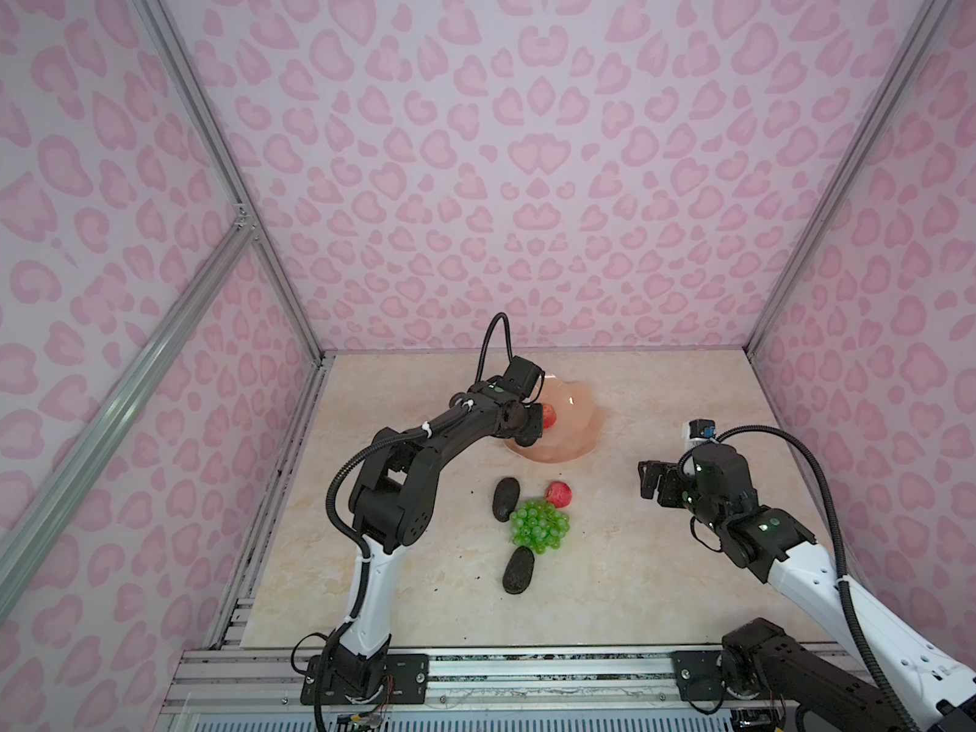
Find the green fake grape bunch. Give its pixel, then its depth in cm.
(537, 525), 86.0 cm
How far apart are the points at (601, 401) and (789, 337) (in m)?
0.485
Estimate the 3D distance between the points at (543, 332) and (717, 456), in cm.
69.2
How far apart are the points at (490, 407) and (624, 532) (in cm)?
41.8
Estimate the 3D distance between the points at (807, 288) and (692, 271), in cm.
25.4
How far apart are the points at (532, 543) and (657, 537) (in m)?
0.251
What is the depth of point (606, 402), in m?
1.128
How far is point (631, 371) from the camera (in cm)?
120.3
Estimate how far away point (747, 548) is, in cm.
56.0
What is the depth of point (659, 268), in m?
1.082
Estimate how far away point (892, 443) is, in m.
0.834
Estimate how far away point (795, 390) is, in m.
1.106
